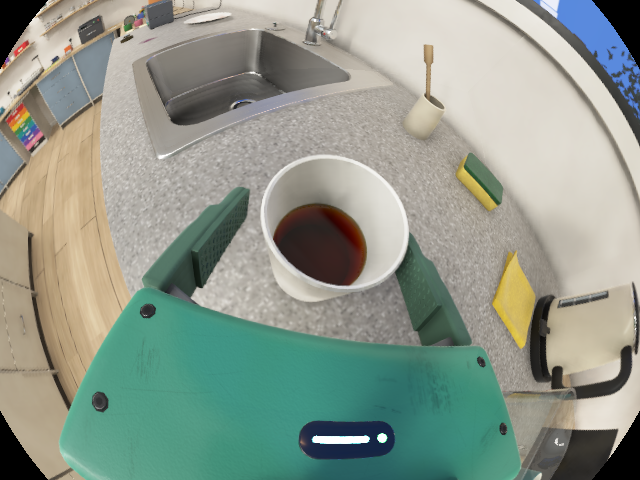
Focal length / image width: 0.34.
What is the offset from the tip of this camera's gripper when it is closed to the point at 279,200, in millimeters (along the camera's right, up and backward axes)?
(-29, 14, 10)

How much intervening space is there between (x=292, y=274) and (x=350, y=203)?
0.09m

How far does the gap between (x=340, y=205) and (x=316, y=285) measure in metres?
0.09

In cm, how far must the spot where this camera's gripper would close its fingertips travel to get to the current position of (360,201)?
3.3

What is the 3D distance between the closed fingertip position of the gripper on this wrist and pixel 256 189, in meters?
0.11

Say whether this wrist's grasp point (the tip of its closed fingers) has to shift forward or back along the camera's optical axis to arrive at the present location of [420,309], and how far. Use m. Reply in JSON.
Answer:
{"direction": "back", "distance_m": 0.046}

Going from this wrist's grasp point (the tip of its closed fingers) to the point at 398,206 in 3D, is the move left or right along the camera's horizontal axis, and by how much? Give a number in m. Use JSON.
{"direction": "right", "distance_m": 0.045}

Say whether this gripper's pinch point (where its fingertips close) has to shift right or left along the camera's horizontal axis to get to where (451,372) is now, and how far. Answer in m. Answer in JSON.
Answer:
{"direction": "right", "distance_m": 0.033}

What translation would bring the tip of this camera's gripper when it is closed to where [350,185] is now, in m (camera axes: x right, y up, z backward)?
(0.018, 0.027, -0.003)

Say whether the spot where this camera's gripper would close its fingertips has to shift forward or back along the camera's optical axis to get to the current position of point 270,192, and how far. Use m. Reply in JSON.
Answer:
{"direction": "back", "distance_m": 0.035}

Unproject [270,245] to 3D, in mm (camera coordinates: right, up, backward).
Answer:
(-23, -3, -100)

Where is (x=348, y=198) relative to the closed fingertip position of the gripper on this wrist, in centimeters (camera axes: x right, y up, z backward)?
(1.8, 2.0, -1.5)

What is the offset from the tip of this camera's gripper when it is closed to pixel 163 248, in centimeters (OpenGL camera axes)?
(-15.9, -2.0, -3.3)

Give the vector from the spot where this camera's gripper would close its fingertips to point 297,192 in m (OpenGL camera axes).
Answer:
(-0.019, 0.022, -0.004)

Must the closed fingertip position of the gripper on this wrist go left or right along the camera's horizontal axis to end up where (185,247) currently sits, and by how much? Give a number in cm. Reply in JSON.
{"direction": "left", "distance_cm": 5.5}

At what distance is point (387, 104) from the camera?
354mm

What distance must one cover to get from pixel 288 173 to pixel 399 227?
0.241 ft

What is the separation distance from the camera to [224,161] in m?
0.23

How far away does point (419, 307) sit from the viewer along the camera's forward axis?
0.10 meters

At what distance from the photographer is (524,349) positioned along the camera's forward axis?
0.720 ft
